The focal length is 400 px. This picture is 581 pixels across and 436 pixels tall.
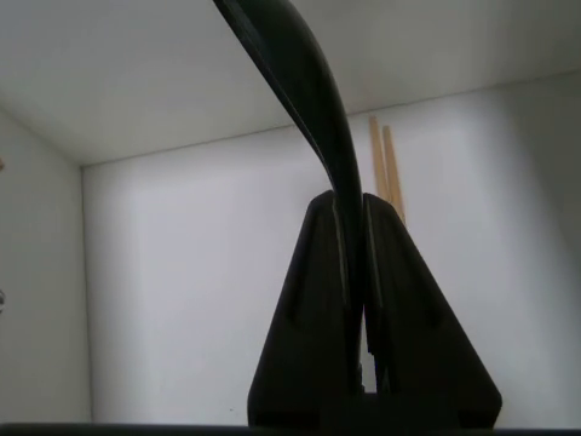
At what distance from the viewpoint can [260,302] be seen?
0.707 ft

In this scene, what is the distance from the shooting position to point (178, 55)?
0.177 m

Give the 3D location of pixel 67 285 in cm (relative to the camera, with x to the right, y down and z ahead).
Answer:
(-11.5, 3.5, 21.2)

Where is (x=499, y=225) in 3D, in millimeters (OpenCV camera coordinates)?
(116, 4, 210)

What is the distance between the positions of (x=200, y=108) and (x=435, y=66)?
129 millimetres

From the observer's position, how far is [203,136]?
23.8 cm

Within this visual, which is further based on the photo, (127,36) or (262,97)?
(262,97)

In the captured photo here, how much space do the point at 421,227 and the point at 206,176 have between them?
129 millimetres

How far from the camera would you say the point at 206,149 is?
244 mm

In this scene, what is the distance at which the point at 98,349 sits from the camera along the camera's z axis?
8.60 inches

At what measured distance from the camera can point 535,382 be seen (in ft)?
0.608

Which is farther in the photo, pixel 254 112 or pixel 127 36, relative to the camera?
pixel 254 112

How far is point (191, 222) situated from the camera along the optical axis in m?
0.234

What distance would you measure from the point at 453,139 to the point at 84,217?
0.224 metres

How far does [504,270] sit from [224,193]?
163 millimetres

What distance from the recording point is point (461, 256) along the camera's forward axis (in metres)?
0.208
